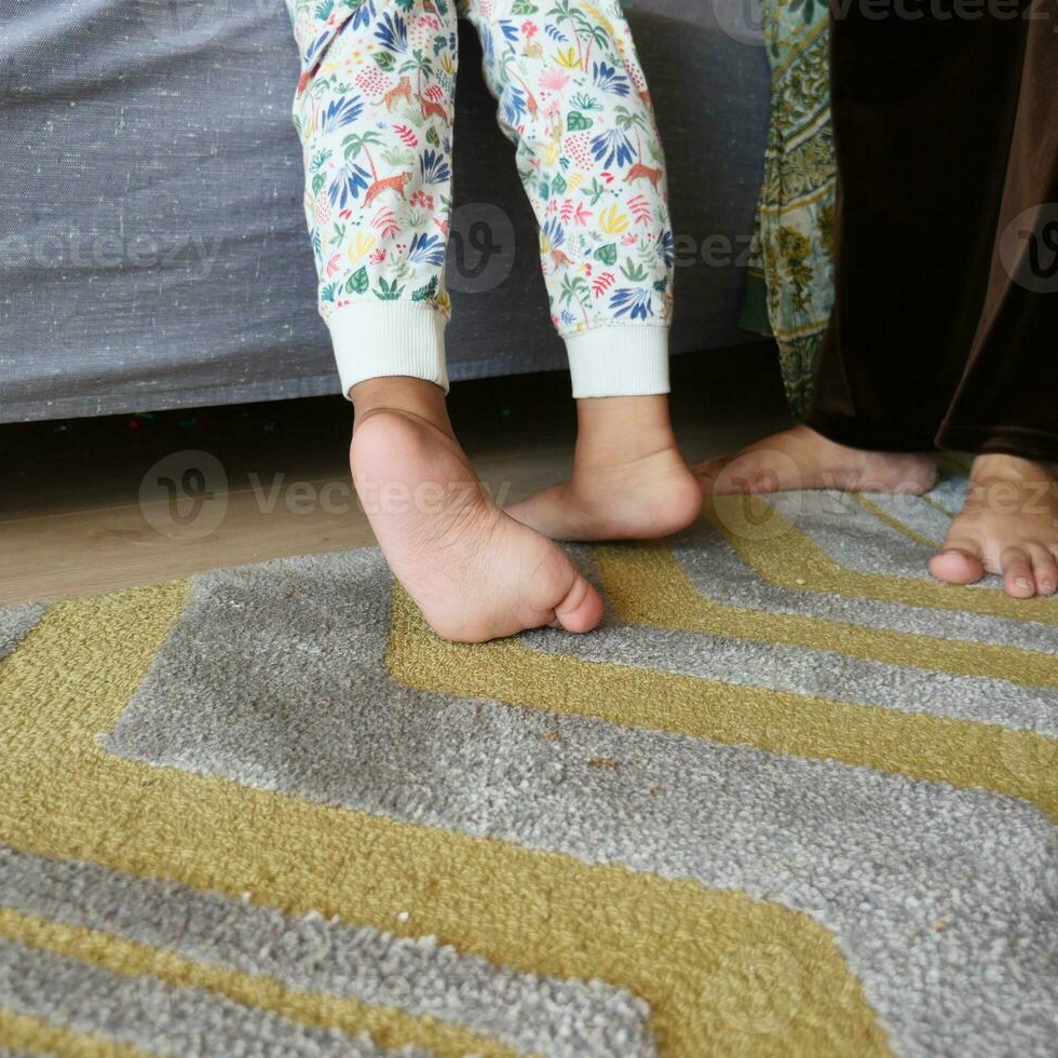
### What's the depth of the white ribbed cuff seen at 389,341 in this frame (mm)? Just the number.
661

